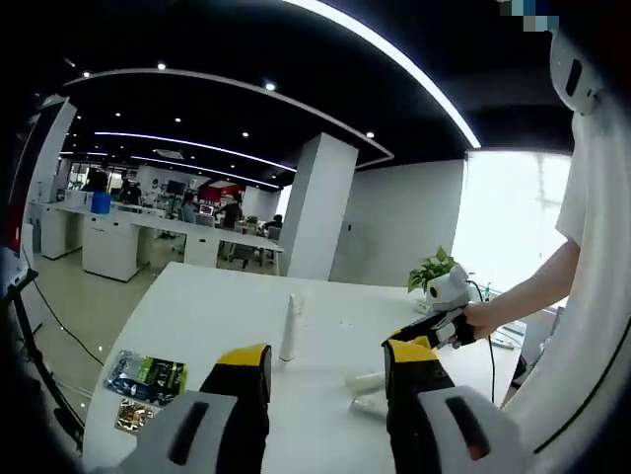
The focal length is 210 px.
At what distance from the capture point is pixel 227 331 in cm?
47.1

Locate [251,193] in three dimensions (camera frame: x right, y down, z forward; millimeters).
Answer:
(-1796, -1413, 4771)

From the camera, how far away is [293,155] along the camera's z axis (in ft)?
13.335

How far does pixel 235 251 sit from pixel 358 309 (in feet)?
8.861

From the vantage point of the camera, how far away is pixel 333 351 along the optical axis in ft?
1.684

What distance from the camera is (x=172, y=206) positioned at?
4017 millimetres

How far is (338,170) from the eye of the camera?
2.926 metres

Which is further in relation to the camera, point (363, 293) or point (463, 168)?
point (463, 168)

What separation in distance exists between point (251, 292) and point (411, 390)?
0.817m

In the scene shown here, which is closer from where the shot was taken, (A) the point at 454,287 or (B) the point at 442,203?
(A) the point at 454,287

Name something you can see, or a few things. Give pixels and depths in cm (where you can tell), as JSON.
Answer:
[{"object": "white tube", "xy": [289, 331], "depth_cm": 37.6}, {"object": "white table", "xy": [198, 317], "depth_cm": 48.2}, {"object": "potted plant", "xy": [434, 273]}]

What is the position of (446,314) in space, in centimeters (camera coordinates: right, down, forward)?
(22.3, 11.7, 32.4)

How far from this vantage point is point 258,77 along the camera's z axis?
175.6 centimetres

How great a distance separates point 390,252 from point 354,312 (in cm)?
233.8

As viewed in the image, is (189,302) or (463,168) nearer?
(189,302)

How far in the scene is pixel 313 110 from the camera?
227.2 centimetres

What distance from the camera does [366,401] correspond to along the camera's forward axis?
0.986ft

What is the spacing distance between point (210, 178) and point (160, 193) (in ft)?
4.800
